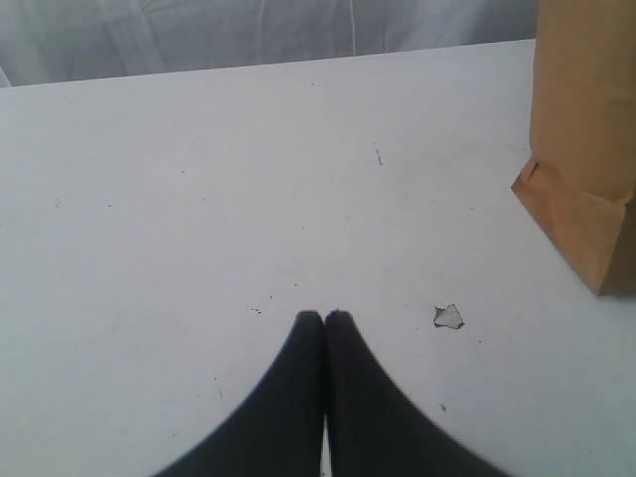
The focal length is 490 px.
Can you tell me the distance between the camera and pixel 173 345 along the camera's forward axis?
353 mm

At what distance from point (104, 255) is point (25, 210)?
0.125 metres

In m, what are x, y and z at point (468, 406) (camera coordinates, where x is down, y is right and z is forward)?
(0.117, 0.093, 0.302)

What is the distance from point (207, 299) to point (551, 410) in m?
0.248

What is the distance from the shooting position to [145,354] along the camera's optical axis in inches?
13.71

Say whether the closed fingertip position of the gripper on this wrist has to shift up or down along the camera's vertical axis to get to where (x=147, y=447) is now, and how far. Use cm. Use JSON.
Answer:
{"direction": "down", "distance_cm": 10.7}

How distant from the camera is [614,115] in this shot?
11.68 inches

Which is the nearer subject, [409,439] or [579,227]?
[409,439]

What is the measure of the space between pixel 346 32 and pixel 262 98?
0.229 metres

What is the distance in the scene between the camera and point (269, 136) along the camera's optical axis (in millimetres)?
562

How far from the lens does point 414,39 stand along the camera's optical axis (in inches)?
30.90

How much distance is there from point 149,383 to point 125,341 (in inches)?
1.73

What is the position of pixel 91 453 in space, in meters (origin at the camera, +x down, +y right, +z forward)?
(0.142, -0.134, 0.296)

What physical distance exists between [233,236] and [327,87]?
0.293 meters

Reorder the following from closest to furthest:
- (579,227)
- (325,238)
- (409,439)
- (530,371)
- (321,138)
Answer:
1. (409,439)
2. (530,371)
3. (579,227)
4. (325,238)
5. (321,138)

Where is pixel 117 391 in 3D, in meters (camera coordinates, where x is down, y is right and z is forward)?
(0.116, -0.132, 0.327)

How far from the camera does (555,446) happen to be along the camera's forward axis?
28.1cm

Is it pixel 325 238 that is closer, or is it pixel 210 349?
pixel 210 349

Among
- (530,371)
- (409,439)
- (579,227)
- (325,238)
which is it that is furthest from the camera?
(325,238)

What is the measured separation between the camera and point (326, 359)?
0.093 m

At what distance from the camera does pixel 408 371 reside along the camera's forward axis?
1.062ft

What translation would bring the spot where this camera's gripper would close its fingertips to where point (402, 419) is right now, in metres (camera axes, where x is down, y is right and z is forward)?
(-0.002, 0.011, -0.047)

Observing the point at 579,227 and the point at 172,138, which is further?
the point at 172,138

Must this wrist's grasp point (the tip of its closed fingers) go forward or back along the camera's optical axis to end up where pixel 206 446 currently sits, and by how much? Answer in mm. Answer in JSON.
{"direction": "back", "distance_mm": 53}

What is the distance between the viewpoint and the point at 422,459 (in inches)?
2.43

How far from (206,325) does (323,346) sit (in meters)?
0.286

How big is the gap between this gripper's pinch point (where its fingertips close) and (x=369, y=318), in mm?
246
